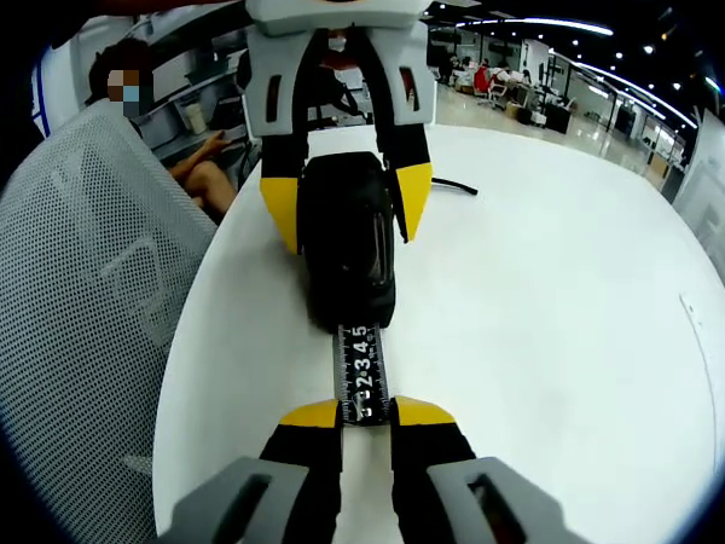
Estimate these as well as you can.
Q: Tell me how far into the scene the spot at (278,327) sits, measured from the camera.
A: The camera is separated from the spot at (278,327) by 15.8 centimeters.
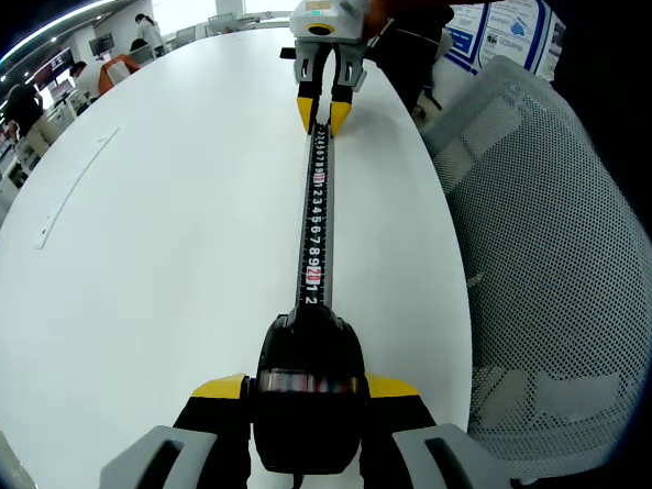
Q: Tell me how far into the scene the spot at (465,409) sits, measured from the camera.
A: The camera is separated from the spot at (465,409) by 12.7 centimeters.
